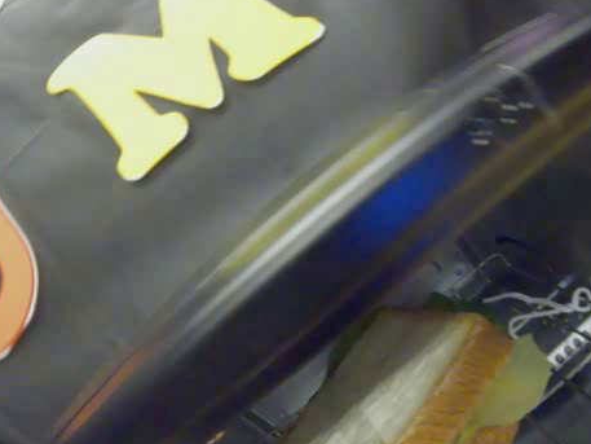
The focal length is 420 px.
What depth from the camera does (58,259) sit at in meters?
0.525

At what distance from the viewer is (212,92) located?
0.541 meters

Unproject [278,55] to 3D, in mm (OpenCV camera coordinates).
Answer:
(-34, -270, 540)

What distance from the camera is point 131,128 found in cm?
54.2

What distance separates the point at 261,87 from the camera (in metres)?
0.537

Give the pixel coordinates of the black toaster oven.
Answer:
(335,255)

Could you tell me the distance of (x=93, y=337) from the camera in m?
0.512

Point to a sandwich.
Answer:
[402,432]

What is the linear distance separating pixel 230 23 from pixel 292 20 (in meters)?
0.090

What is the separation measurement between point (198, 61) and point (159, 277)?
34.6 centimetres

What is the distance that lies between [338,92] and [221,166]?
0.185m

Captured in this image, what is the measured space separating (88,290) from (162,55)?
394 mm

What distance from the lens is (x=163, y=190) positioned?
52.9cm

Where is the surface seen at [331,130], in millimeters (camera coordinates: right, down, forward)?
(42, -137, 525)

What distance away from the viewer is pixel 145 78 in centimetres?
54.9

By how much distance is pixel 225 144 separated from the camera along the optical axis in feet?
1.746
